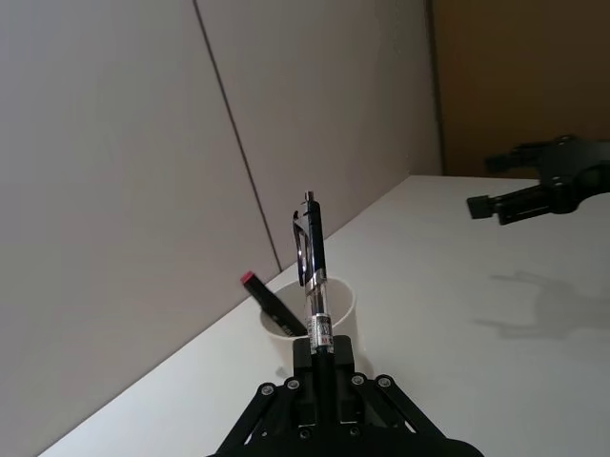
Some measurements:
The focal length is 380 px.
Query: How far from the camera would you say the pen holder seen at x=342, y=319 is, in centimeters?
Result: 30.1
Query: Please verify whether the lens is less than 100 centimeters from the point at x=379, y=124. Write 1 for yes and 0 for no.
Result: 1
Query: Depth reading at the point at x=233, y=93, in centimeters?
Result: 50.9
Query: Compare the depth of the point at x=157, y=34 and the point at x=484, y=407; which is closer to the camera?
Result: point at x=484, y=407
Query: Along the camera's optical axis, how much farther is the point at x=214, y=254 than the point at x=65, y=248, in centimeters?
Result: 13.5
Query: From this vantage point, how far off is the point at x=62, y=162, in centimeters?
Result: 37.8
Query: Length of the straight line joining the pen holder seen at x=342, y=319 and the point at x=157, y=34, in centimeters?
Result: 37.7
